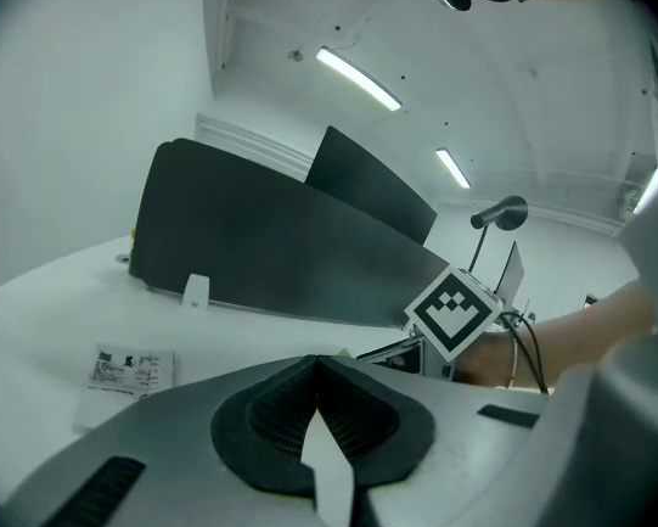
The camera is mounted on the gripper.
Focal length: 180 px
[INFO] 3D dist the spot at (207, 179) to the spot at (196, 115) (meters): 2.914
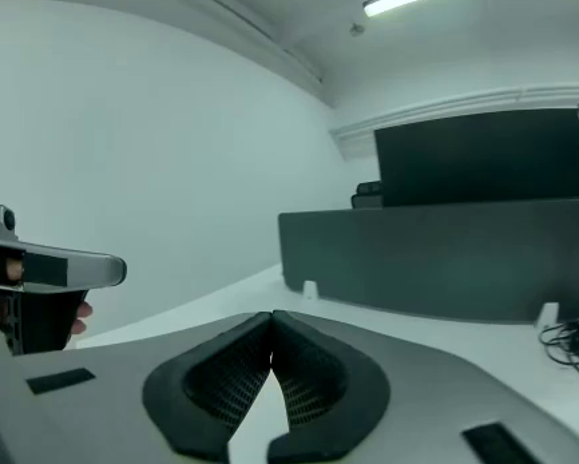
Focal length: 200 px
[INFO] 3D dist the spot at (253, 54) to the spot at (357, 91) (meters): 1.823
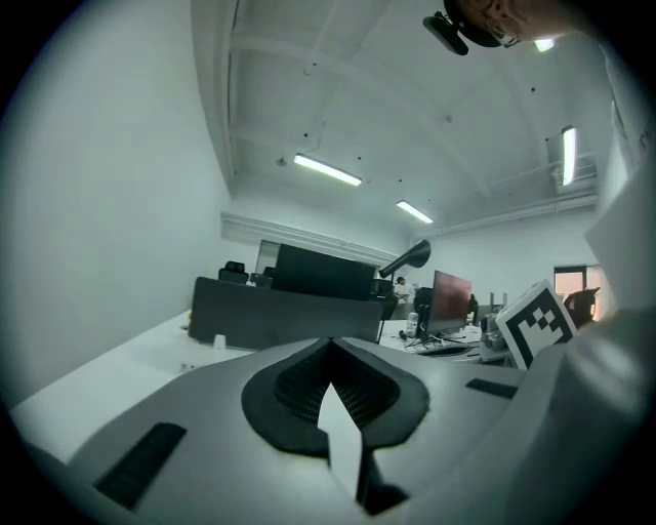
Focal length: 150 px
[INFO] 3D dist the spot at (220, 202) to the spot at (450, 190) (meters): 4.865
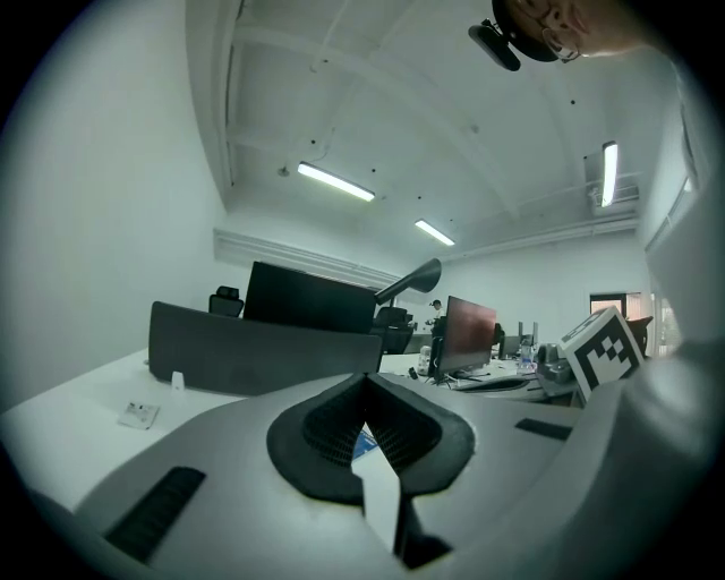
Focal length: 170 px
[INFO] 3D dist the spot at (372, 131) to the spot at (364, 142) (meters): 0.206
